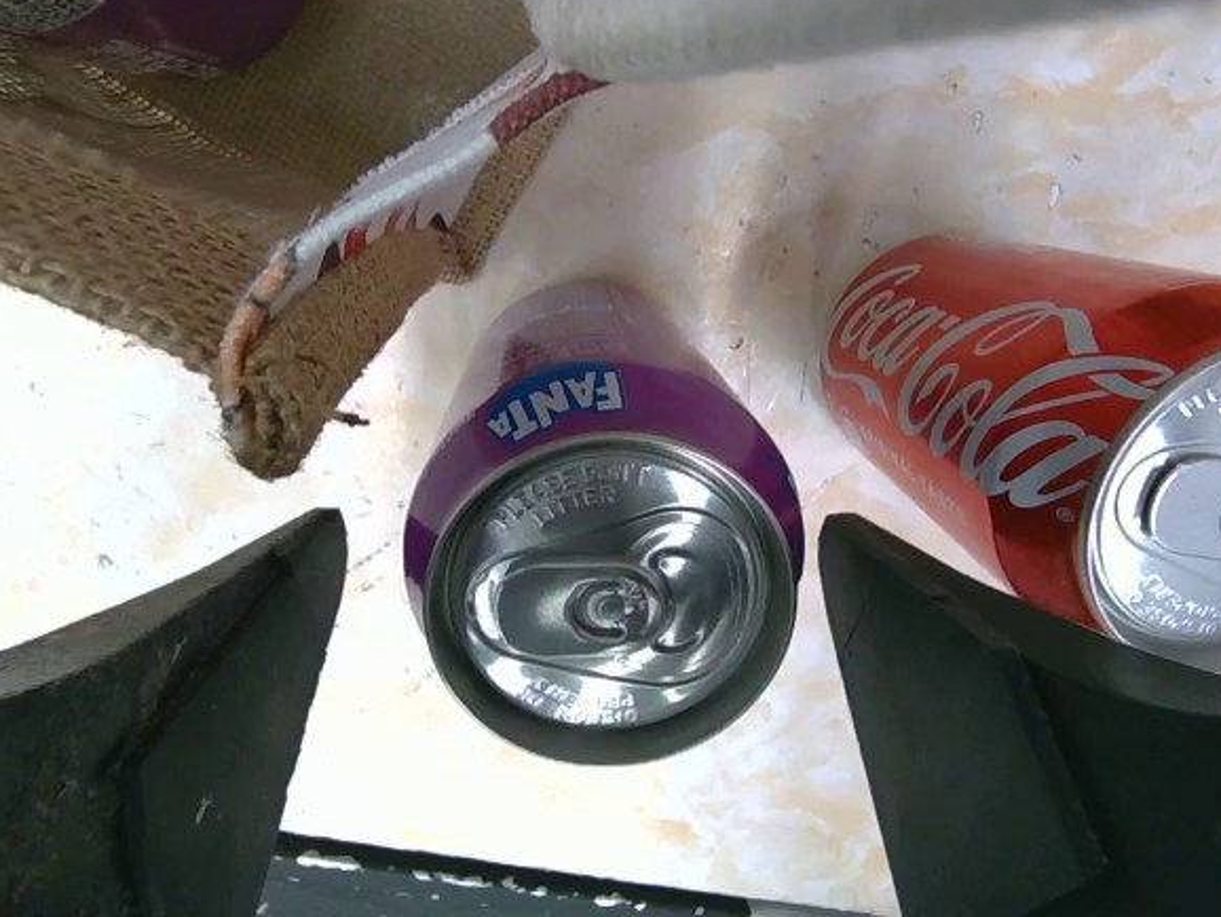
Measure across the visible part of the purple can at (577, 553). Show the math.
Physical span ≈ 6.0 cm
Edges: (443, 675), (741, 406)
Apparent span = √((741 − 443)² + (675 − 406)²) = 401 px
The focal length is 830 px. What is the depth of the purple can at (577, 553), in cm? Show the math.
Distance = focal length × physical span ÷ apparent span = 830 × 6.0 ÷ 401 = 12.4 cm
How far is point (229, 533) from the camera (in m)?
0.233
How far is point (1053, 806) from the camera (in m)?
0.073
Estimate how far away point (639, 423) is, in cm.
11.5
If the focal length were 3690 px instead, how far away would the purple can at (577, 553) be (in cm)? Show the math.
Distance = focal length × physical span ÷ apparent span = 3690 × 6.0 ÷ 401 = 55.2 cm
